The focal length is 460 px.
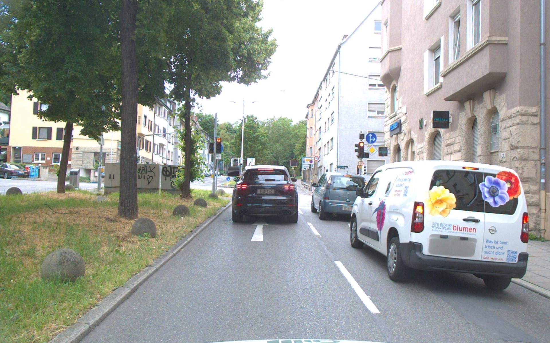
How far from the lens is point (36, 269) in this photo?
232 inches

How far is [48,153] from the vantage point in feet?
189

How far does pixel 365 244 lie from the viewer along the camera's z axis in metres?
9.69

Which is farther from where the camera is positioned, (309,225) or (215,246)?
(309,225)

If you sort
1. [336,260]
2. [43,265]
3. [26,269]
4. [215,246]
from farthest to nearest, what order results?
[215,246] > [336,260] > [43,265] > [26,269]

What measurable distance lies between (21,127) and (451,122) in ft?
184

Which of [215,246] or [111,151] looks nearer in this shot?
[215,246]

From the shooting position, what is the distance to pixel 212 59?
1290 centimetres

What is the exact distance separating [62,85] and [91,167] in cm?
4704

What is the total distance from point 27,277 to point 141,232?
149 inches

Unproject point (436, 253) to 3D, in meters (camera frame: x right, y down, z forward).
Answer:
(2.13, 1.10, 6.28)

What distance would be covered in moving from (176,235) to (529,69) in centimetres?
1010

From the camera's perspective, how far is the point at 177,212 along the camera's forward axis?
13106mm

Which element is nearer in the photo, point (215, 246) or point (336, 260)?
point (336, 260)

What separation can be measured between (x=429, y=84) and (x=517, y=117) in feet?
25.1

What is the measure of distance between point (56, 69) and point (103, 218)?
377 centimetres

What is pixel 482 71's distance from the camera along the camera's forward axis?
542 inches

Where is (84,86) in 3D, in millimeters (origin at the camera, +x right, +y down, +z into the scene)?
(-4693, -1894, 11145)

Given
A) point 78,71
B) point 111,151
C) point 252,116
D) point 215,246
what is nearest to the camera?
point 215,246

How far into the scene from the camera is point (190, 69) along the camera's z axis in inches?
679

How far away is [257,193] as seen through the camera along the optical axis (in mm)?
12692

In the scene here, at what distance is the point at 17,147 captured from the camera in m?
57.7

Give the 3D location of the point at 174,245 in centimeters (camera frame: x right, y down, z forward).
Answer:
(-202, 140, 889)
